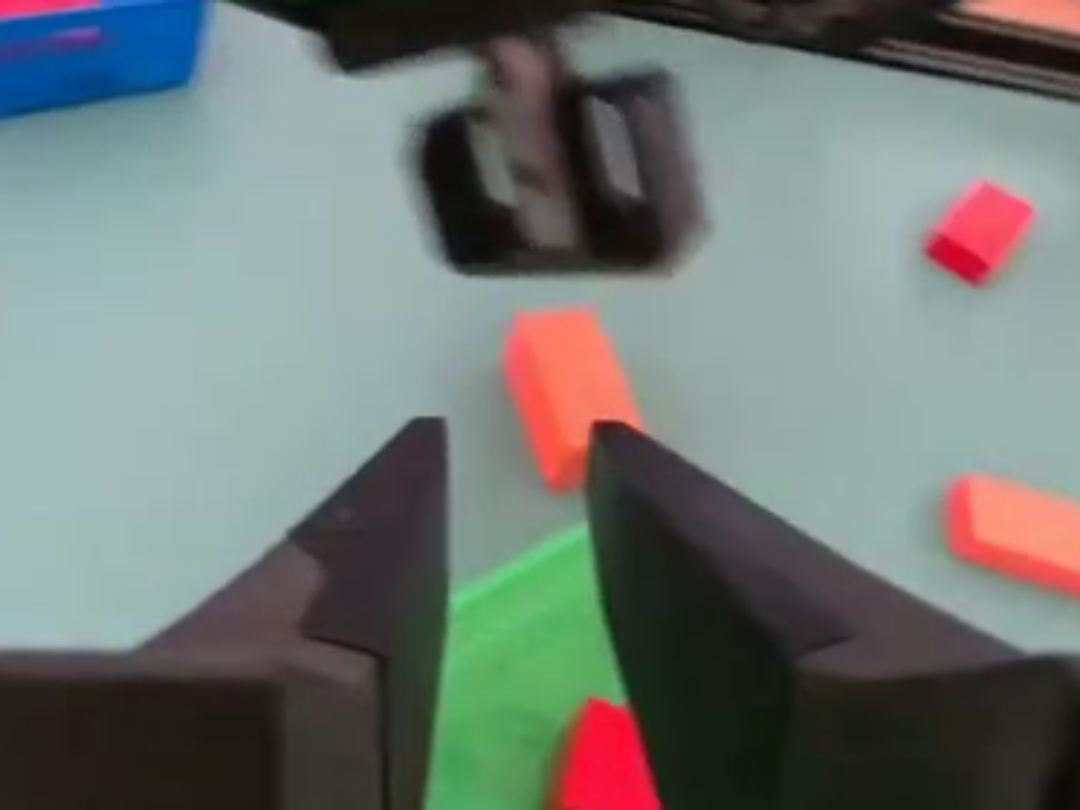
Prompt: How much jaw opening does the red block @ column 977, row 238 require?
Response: 3.2 cm

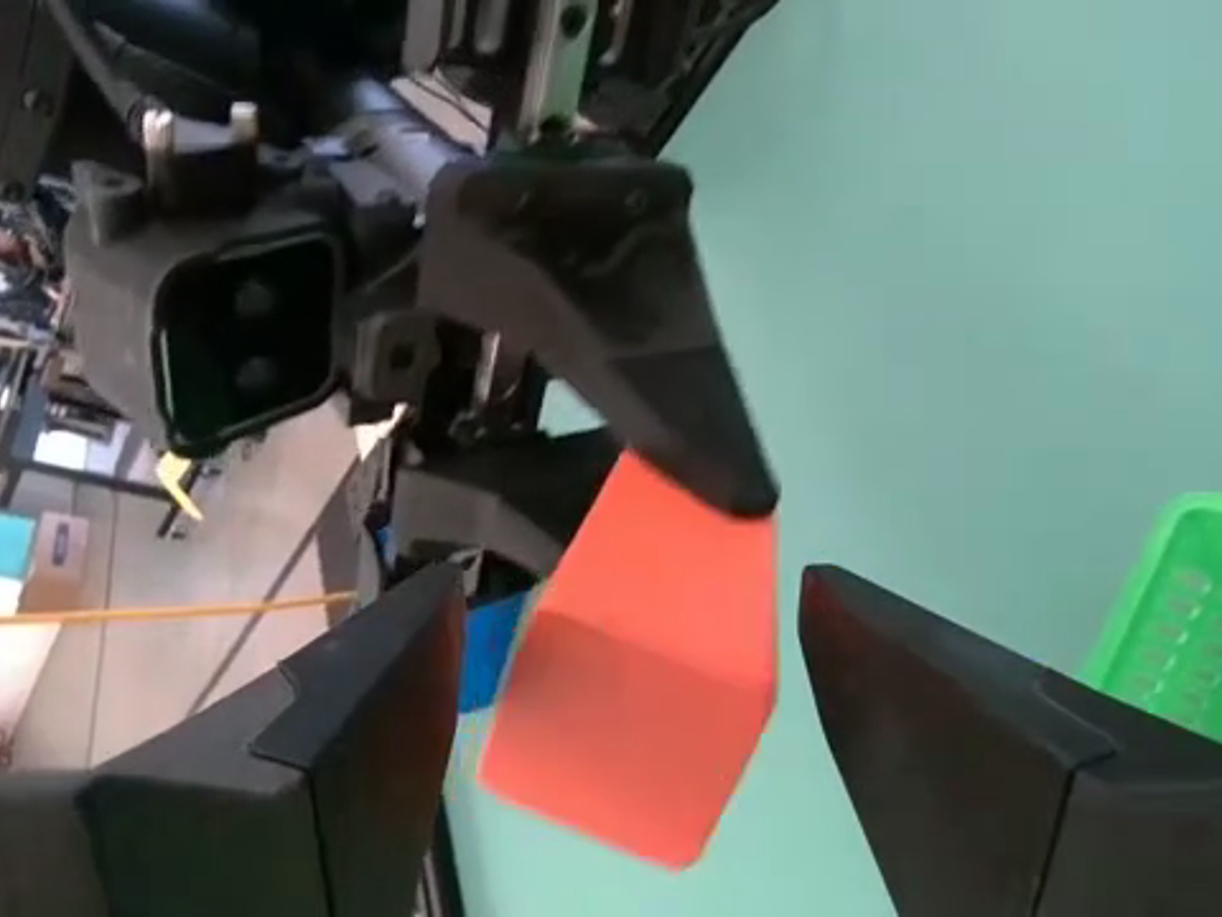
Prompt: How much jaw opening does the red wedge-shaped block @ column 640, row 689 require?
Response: 2.9 cm

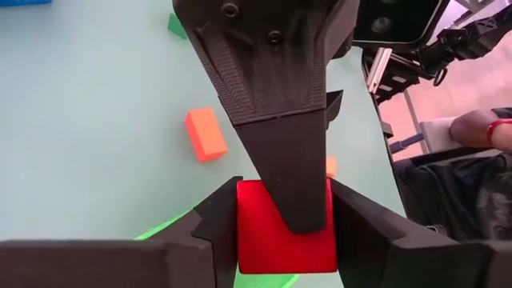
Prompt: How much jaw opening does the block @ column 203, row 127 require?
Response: 3.9 cm

